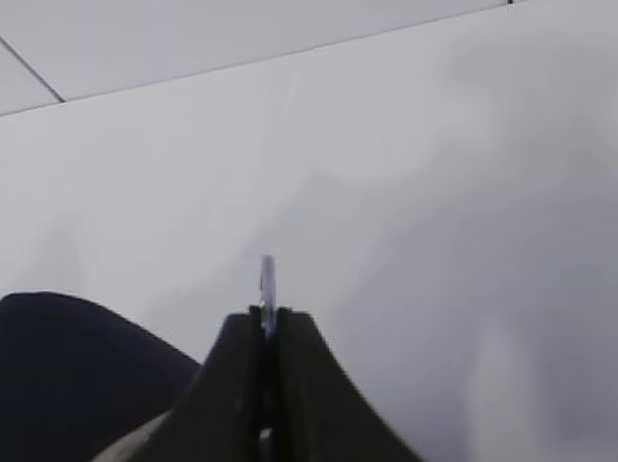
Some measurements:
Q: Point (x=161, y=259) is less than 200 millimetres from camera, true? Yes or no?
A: no
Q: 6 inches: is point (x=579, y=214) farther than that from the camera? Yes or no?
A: yes
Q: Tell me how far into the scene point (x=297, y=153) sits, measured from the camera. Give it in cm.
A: about 49.1 centimetres
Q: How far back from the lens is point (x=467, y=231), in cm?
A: about 39.7 centimetres
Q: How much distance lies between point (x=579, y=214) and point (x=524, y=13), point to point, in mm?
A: about 171 millimetres
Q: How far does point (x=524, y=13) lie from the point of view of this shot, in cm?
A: about 47.3 centimetres
